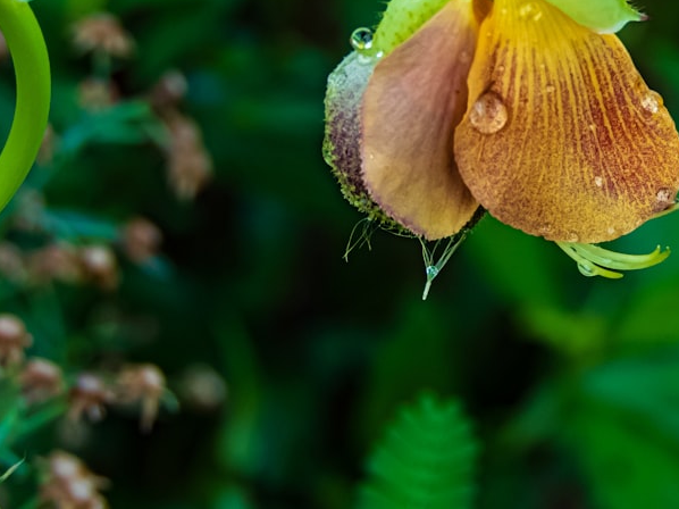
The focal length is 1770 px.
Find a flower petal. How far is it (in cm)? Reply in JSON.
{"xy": [563, 126], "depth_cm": 10.3}
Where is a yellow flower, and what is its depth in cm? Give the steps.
Pixel: (505, 101)
Endpoints: (379, 26), (676, 203)
Apparent size = sqrt((676 - 379)**2 + (203 - 26)**2) = 346 px
Actual size ~ 2.0 cm
Depth = focal length * actual size / apparent size = 1770 * 2.0 / 346 = 10.2 cm
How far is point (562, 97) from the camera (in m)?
0.103
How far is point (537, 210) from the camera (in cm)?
10.2
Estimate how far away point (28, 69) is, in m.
0.102
